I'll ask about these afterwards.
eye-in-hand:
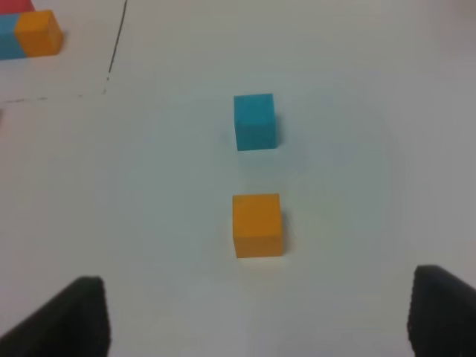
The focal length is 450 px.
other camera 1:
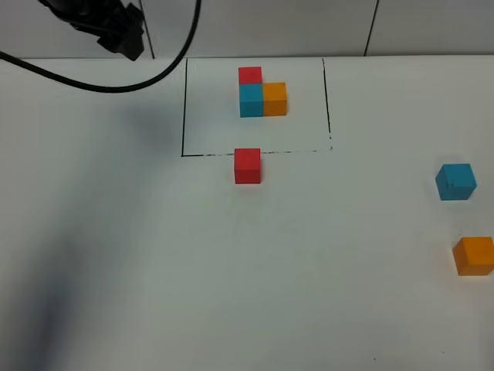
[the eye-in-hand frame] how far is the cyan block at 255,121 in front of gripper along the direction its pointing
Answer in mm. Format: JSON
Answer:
{"estimate_mm": 323}
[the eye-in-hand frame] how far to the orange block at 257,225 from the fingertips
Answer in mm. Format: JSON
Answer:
{"estimate_mm": 244}
